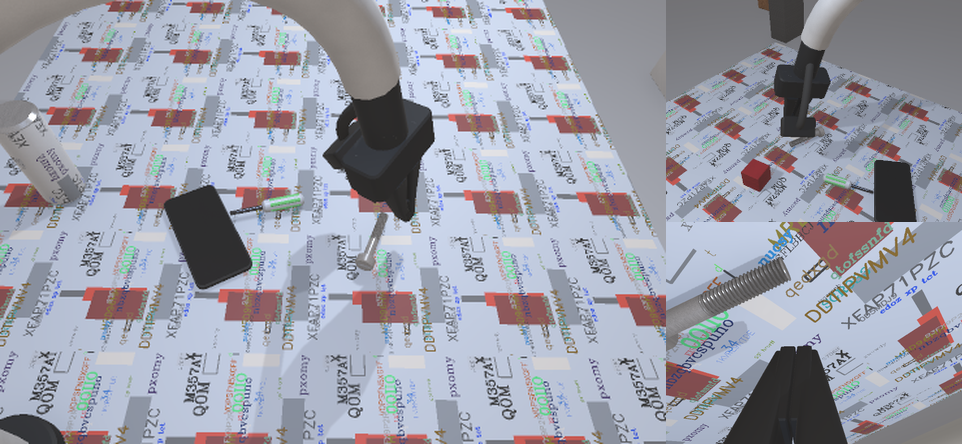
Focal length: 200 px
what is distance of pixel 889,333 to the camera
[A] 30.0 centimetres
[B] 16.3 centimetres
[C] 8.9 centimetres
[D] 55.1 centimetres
B
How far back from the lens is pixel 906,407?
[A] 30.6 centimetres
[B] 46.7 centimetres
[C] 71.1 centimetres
A
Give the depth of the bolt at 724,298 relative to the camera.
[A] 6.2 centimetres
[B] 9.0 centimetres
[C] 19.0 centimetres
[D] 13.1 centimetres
B
